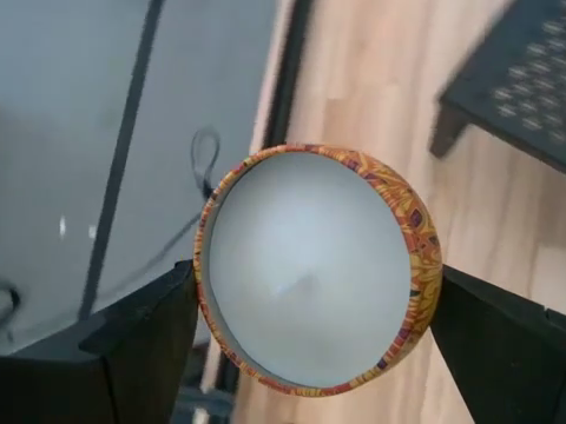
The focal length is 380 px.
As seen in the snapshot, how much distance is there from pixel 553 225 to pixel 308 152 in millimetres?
329

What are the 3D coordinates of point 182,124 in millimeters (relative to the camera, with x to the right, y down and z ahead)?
(-401, -349, 1518)

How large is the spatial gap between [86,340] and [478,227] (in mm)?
357

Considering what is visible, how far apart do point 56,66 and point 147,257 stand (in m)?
1.09

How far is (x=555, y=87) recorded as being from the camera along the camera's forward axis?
0.22 m

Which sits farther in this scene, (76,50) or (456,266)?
(76,50)

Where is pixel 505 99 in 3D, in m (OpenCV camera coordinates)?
(0.135, -0.068, 0.231)

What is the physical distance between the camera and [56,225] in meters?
1.66

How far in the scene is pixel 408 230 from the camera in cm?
8.6

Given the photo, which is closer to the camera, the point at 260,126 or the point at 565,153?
the point at 565,153

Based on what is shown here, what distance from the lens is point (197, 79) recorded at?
1.53m

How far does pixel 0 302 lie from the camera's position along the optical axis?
1.70 m

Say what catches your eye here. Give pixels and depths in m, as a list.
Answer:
- candle tin (315, 280): 0.096 m

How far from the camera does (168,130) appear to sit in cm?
153.8

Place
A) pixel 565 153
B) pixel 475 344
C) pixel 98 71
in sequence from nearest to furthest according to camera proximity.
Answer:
pixel 475 344, pixel 565 153, pixel 98 71

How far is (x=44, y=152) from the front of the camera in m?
1.75

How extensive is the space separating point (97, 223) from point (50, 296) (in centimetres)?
38.6

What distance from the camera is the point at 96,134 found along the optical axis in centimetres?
166.5
